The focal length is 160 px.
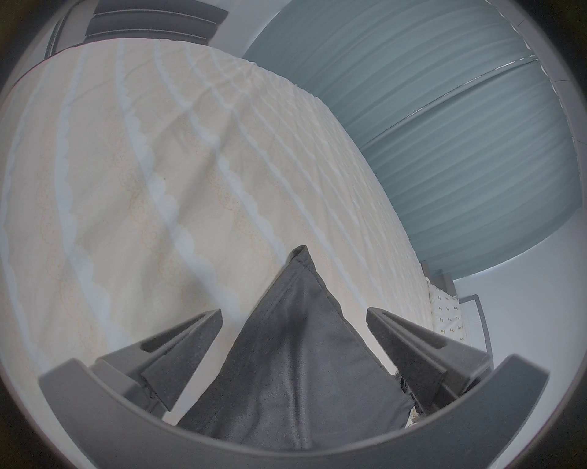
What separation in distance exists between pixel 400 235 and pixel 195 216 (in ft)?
3.078

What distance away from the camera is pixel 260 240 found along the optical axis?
0.517 feet

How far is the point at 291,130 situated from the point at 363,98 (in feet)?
3.980

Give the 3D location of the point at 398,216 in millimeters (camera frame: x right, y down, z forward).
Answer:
(973, -171, 1290)

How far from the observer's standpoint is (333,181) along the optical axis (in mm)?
347

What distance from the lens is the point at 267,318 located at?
12.4 cm

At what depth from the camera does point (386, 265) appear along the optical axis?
40.3cm

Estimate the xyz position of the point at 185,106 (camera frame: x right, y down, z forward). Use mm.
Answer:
(-138, -165, 144)

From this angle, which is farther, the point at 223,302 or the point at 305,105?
the point at 305,105

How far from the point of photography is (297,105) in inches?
17.43

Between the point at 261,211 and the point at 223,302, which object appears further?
the point at 261,211

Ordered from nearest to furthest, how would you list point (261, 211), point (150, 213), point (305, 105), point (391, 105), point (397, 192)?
point (150, 213) → point (261, 211) → point (305, 105) → point (391, 105) → point (397, 192)

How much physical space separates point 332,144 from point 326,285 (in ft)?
1.568

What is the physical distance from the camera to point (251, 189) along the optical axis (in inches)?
6.79

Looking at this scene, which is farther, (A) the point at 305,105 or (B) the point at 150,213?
(A) the point at 305,105

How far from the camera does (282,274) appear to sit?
0.156 m

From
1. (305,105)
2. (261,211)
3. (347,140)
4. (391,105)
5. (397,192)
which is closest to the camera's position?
(261,211)

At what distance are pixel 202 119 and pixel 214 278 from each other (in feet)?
0.626

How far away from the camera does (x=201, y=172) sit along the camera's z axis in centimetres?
13.2

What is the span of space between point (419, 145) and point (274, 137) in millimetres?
1328

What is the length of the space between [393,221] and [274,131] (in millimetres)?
732

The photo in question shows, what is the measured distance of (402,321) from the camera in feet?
0.216

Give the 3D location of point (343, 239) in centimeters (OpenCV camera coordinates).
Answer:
(9.1, 0.8, 27.7)
